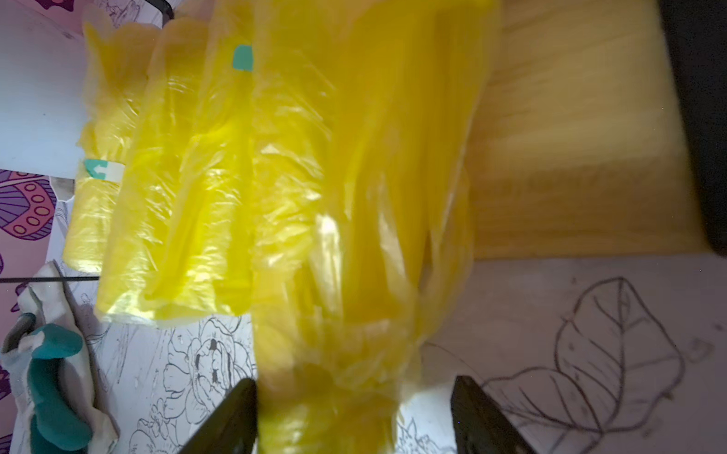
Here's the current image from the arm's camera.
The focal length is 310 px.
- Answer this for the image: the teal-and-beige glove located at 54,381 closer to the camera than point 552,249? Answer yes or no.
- No.
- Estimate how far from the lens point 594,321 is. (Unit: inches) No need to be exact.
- About 4 in.
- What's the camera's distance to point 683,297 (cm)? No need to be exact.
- About 9 cm.
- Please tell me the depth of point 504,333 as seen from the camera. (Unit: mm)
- About 112 mm.
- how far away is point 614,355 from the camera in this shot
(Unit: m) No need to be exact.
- About 0.10 m.
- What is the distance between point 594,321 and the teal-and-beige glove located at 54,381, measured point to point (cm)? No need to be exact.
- About 39 cm.
